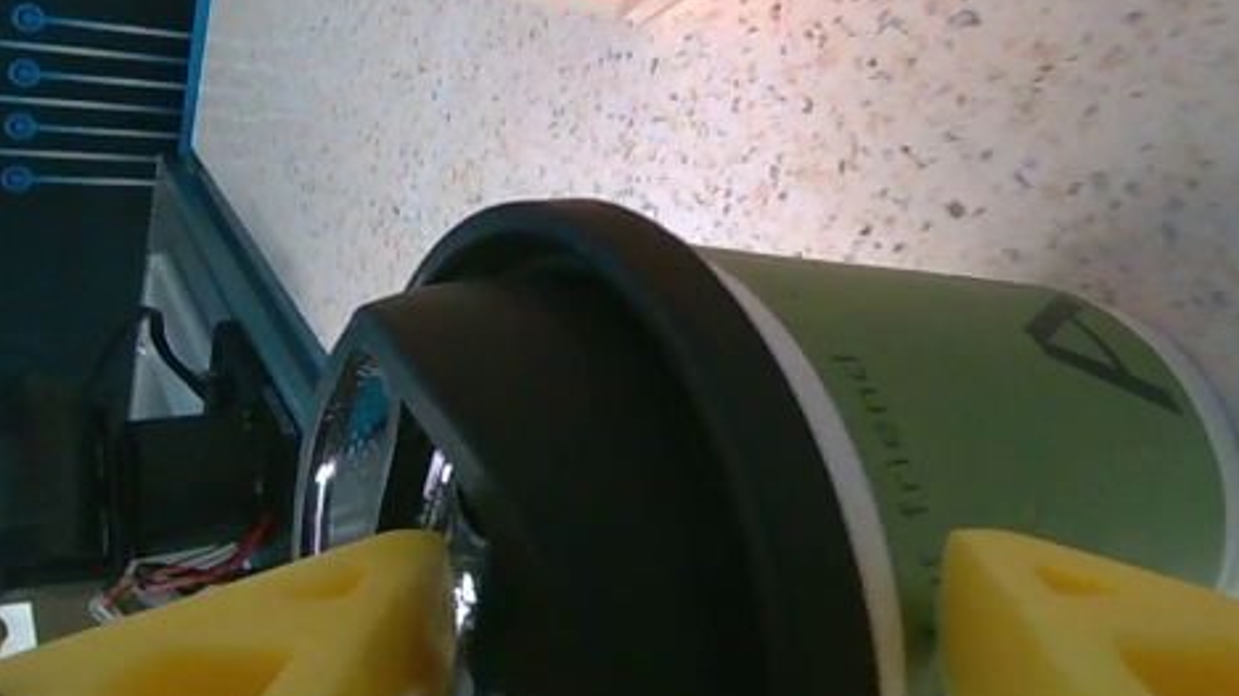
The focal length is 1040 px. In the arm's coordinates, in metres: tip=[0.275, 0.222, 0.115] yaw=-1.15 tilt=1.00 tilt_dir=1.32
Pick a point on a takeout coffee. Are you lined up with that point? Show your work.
Takeout coffee: pixel (967, 411)
Where the gripper would land if it went straight down: (694, 580)
Gap right in the picture: about 0.006 m
Gap up in the picture: about 0.013 m
Picture right, in the arm's axes = (cos(yaw), sin(yaw)) = (cos(-1.15), sin(-1.15)) = (0.408, -0.913)
Picture up, in the arm's axes = (-sin(yaw), cos(yaw)) = (0.913, 0.408)
Move = gap right * picture right + gap up * picture up = 0.006 * (0.408, -0.913) + 0.013 * (0.913, 0.408) = (0.014, 0.000) m
New position = tip + move = (0.275, 0.222) + (0.014, 0.000) = (0.289, 0.222) m
Length of the move = sqrt(0.014^2 + 0.000^2) = 0.014 m
Lined up (within 0.02 m)? 0.014 < 0.02, so yes
